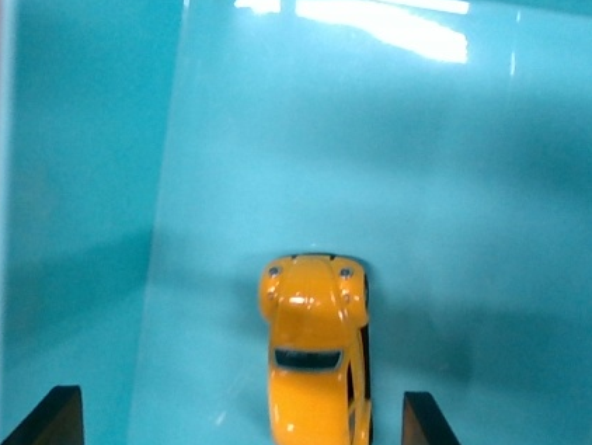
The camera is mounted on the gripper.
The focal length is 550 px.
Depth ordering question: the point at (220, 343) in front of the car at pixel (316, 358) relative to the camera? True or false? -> False.
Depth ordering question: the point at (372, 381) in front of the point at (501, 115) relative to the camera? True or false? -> False.
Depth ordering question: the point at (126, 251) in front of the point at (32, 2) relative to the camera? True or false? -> False.
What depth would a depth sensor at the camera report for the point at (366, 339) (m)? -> 0.255 m.
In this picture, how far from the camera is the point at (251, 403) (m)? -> 0.286 m.
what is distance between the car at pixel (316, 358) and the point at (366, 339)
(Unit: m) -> 0.036 m.
